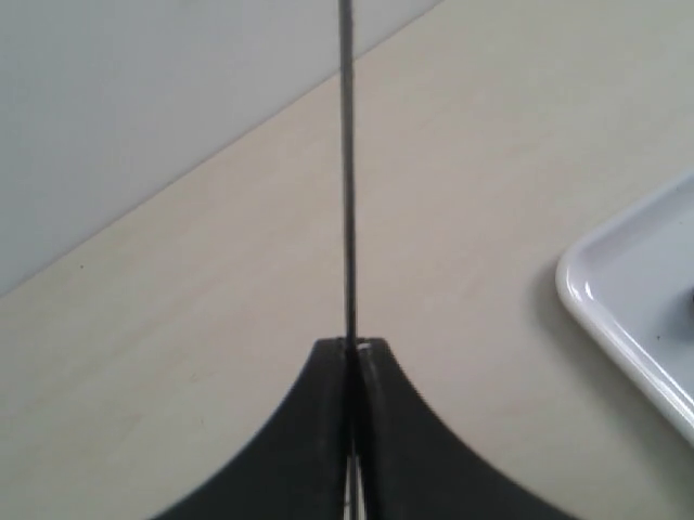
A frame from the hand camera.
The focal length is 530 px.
distance camera the surface at [241, 478]
Report lengths in cm.
Answer:
6.7
what is distance of the skewer at [347, 163] to the camera
Report lengths in cm.
Answer:
39.0
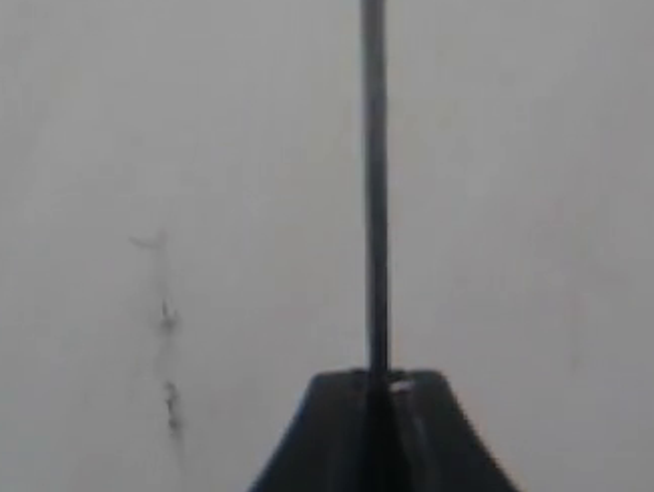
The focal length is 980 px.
distance camera the skewer at [372, 47]
Report lengths in cm.
Answer:
24.0
what is distance of the surface at [440, 248] to the camera
Report lengths in cm.
Answer:
24.7
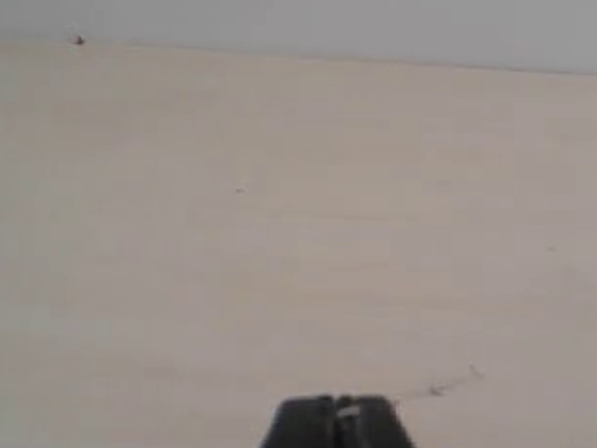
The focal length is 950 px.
distance camera the surface at [574, 223]
Report lengths in cm.
Answer:
50.8
what is distance of the surface at [323, 290] to the camera
Report lengths in cm.
Answer:
45.5
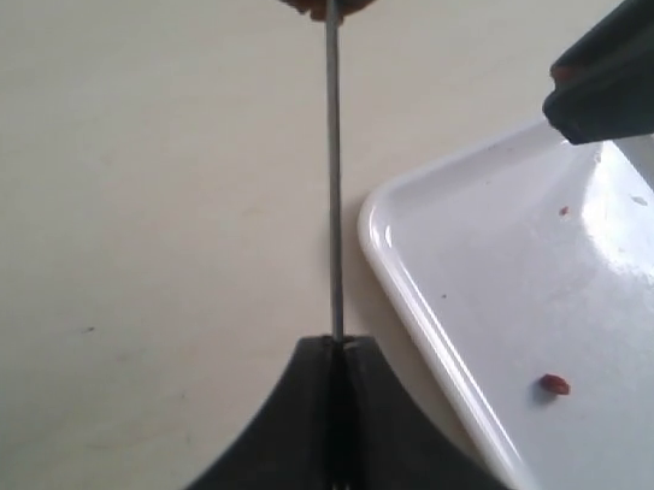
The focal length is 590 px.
distance camera the tiny reddish crumb at [553, 382]
Report lengths in cm.
Answer:
27.6
what is distance of the surface at [188, 284] to the camera
Report lengths in cm.
Answer:
27.1
